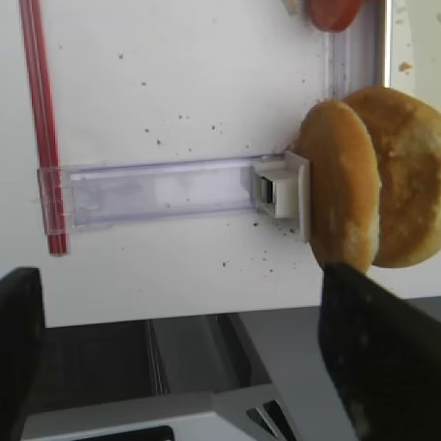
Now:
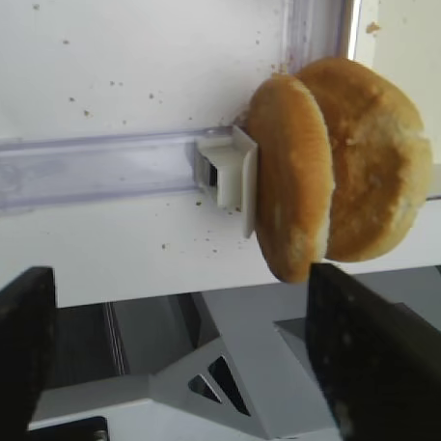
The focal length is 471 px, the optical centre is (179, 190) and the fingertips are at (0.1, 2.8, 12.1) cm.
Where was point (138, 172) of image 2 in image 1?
[202, 193]
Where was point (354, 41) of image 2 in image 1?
[389, 76]
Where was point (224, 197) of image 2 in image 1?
[281, 207]
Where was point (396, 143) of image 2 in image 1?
[432, 150]
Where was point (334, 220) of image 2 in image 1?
[383, 224]
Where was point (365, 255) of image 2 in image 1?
[415, 257]
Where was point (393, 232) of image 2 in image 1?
[438, 230]
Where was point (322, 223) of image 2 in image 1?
[373, 217]
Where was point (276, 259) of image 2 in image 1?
[332, 258]
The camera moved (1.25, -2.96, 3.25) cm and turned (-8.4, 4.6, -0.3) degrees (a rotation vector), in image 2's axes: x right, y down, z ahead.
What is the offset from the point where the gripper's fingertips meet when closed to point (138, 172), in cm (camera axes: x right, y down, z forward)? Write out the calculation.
Match in image 1: (202, 193)
Lens distortion: small
Without the rotation = (202, 193) rotated by (8.4, -4.6, 0.3) degrees = (164, 124)
Parallax in y = 124 - 172 = -48 px
Pixels from centre = 124 - 190 = -66 px
Depth = (focal length × move down - pixels from centre × move ahead) / parallax = (471 × (-2.96) - (-66) × 3.25) / (-48) = (-1394.16 - (-214.5)) / (-48) = -1179.66 / (-48) = 24.6 cm
Right of the camera = (x - centre x) × depth / focal length = (138 - 179) × 24.6 / 471 = -2.1 cm
Down from the camera = (y - centre y) × depth / focal length = (172 - 190) × 24.6 / 471 = -0.9 cm
Offset = (right, down, depth) - fingertips = (-2.1, -0.9, 24.6) - (0.1, 2.8, 12.1) = (-2.2, -3.7, 12.5) cm
Is that point where the fingertips would close? no
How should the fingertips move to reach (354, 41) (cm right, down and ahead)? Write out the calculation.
Match in image 1: (389, 76)
Lens distortion: small
Without the rotation = (389, 76) rotated by (8.4, -4.6, 0.3) degrees = (354, 6)
Parallax in y = 6 - 41 = -35 px
Pixels from centre = 6 - 190 = -184 px
Depth = (focal length × move down - pixels from centre × move ahead) / parallax = (471 × (-2.96) - (-184) × 3.25) / (-35) = (-1394.16 - (-598)) / (-35) = -796.16 / (-35) = 22.7 cm
Right of the camera ≈ 8.3 cm
Down from the camera ≈ -7.0 cm
Offset = (right, down, depth) - fingertips = (8.3, -7.0, 22.7) - (0.1, 2.8, 12.1) = (8.2, -9.8, 10.6) cm
Is that point where the fingertips would close? no
